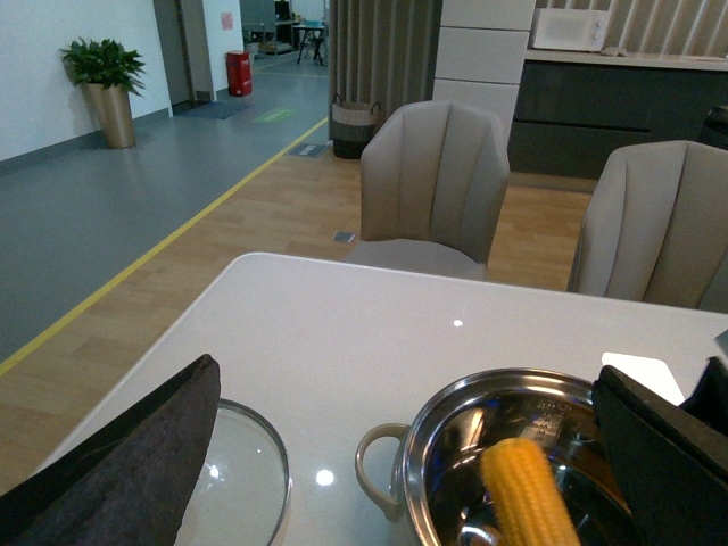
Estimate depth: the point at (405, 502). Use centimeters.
31.1 cm

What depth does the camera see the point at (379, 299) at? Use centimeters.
76.6 cm

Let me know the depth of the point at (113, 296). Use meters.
2.100 m

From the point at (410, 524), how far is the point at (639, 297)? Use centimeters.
113.5 cm

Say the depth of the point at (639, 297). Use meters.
1.186 m

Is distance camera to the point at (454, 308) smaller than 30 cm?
No

